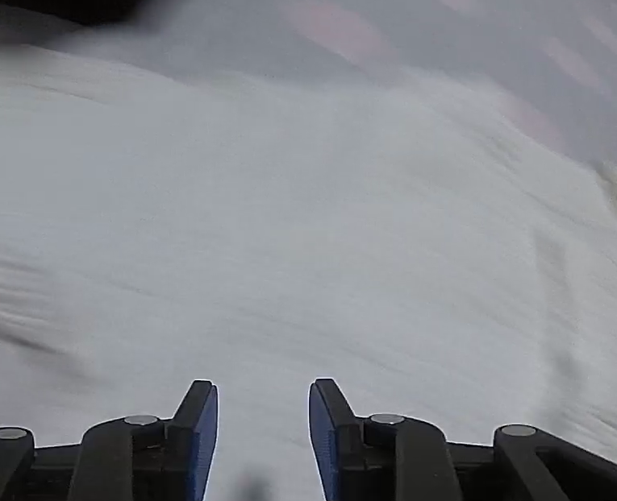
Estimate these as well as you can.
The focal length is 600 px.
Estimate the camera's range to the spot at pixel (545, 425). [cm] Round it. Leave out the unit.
26
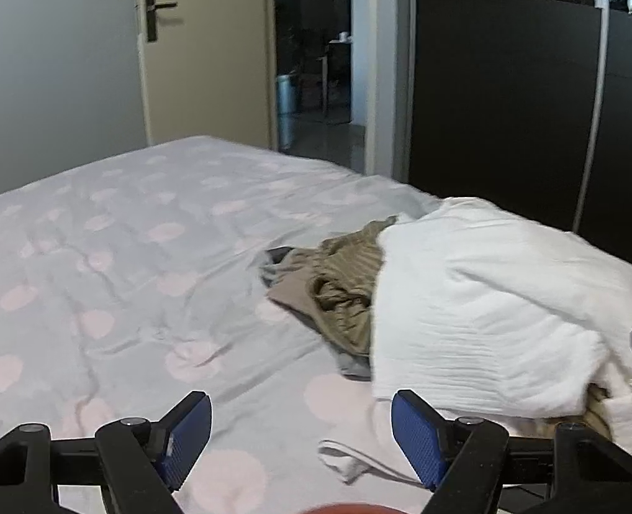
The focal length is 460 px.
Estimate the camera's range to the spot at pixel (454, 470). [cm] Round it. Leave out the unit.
8
